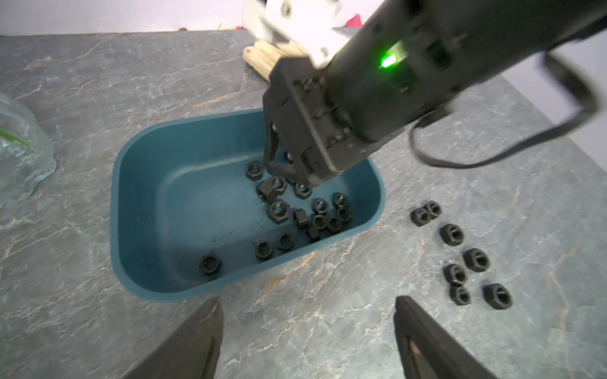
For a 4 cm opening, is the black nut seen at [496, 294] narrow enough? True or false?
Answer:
true
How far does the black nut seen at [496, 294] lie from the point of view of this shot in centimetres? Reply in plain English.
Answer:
24.7 cm.
